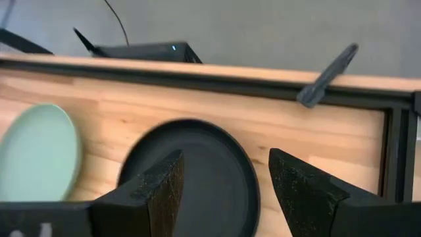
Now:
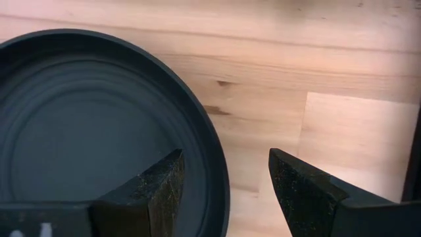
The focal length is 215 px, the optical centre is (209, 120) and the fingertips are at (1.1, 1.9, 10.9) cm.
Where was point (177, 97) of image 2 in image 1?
[237, 152]
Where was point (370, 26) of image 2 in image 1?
[345, 122]
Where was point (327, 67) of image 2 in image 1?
[321, 142]
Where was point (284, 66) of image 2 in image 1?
[296, 140]
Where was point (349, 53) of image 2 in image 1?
[333, 135]
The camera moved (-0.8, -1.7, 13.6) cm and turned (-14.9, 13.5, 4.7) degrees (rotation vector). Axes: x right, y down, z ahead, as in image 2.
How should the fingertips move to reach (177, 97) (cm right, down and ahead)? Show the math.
In image 1: (237, 152)
Lens distortion: small
Corrected for the turn = (237, 152) rotated by (14.9, -13.5, -4.7) degrees = (186, 95)
Disparity in x = 186 - 177 = 9 px, too small to triangulate
Depth ≈ 13.8 cm
Right of the camera = (x - centre x) · depth / focal length = (177 - 209) · 13.8 / 215 = -2.1 cm
Down from the camera = (y - centre y) · depth / focal length = (97 - 120) · 13.8 / 215 = -1.5 cm
From the fingertips = (right, down, depth) - fingertips = (-2.1, -1.5, 13.8) - (1.1, 1.9, 10.9) = (-3.2, -3.4, 2.9) cm
Between the fingers? no
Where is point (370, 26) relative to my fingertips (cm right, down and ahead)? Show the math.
In image 1: (345, 122)
Lens distortion: small
Corrected for the turn = (345, 122) rotated by (14.9, -13.5, -4.7) degrees = (283, 59)
Disparity in x = 283 - 370 = -87 px
Pixels from centre = 283 - 209 = 74 px
Depth = (focal length · move right - pixels from centre · move ahead) / disparity = (215 · (-0.8) - 74 · 13.6) / (-87) = (-172 - 1006.4) / (-87) = -1178.4 / (-87) = 13.5 cm
Right of the camera = (x - centre x) · depth / focal length = (370 - 209) · 13.5 / 215 = 10.1 cm
Down from the camera = (y - centre y) · depth / focal length = (26 - 120) · 13.5 / 215 = -5.9 cm
From the fingertips = (right, down, depth) - fingertips = (10.1, -5.9, 13.5) - (1.1, 1.9, 10.9) = (9.0, -7.8, 2.6) cm
Between the fingers? no
